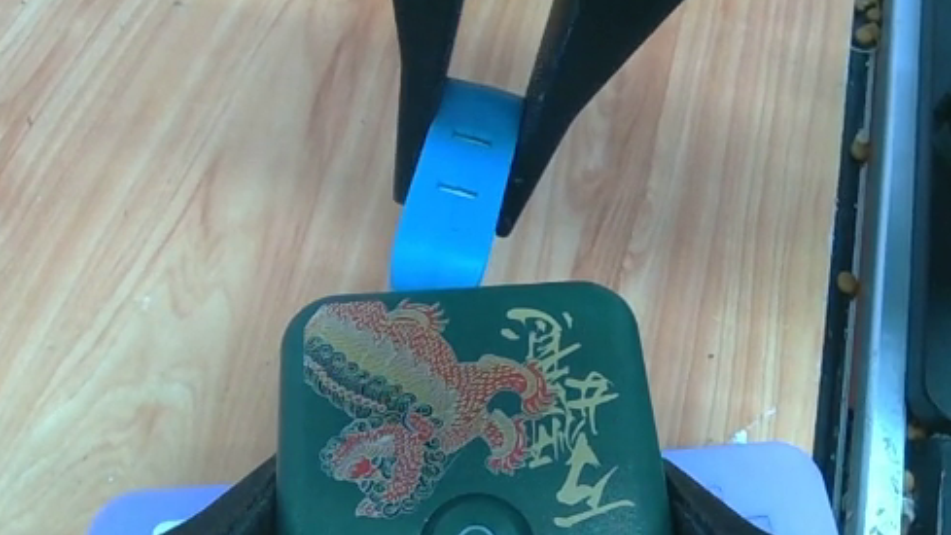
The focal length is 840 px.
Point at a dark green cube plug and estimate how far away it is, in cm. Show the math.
Pixel: (475, 532)
Endpoints: (278, 503), (664, 478)
Size in pixels = √((664 - 278)² + (503 - 478)²) = 387 px
True size ≈ 5.4 cm
Depth = focal length · true size / size in pixels = 840 · 5.4 / 387 = 11.7 cm
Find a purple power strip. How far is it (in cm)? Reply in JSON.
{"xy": [761, 477], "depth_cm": 18.2}
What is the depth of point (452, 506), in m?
0.114
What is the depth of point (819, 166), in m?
0.262
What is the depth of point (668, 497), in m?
0.128
